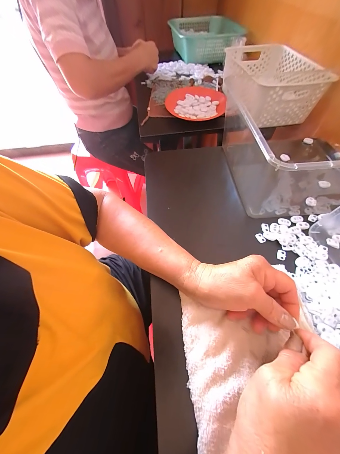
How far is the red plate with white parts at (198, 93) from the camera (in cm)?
56.6
